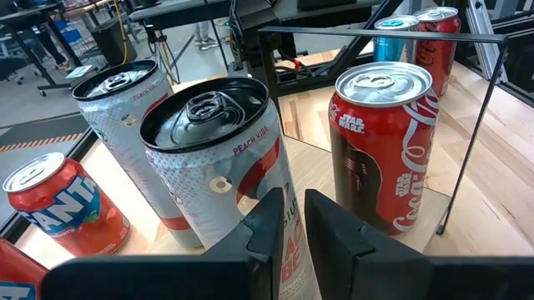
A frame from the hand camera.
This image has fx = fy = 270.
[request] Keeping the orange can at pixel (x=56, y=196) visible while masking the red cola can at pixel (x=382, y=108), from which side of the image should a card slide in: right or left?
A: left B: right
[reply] B: right
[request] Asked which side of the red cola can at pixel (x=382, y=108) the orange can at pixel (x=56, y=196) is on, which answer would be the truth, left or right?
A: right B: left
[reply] B: left
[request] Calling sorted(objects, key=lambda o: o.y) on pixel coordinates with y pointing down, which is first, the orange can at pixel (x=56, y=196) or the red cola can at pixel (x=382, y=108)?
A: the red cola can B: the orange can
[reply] A: the red cola can
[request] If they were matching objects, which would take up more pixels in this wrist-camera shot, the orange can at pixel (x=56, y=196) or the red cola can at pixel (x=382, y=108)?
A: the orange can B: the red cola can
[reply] B: the red cola can
